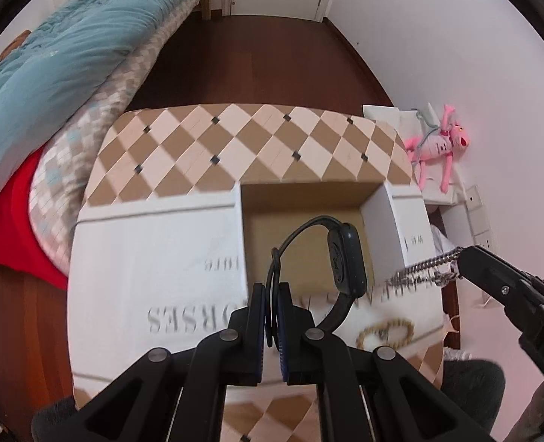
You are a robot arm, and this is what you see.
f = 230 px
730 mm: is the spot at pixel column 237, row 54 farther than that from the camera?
Yes.
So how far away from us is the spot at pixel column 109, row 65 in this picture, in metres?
0.316 m.
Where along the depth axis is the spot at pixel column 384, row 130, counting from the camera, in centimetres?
39.3 cm.
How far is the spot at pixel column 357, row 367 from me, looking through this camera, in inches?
2.4 in.
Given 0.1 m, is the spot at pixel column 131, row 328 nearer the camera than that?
No.
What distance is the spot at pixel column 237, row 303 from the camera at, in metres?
0.253 m.
